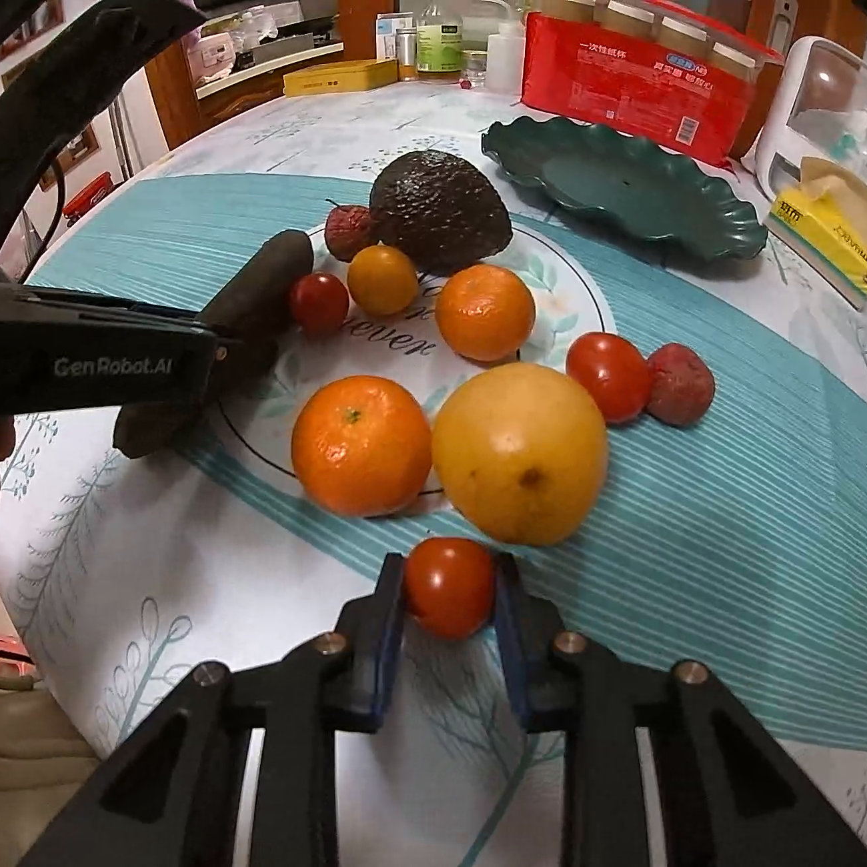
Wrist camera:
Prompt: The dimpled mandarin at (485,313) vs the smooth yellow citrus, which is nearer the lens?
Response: The smooth yellow citrus.

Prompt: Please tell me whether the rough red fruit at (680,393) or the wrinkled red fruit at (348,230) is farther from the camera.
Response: The wrinkled red fruit.

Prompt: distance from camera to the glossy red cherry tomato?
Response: 4.1 inches.

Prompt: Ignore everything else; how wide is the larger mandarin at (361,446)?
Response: 1.7 inches.

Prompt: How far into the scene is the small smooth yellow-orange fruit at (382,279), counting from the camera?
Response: 6.3 inches.

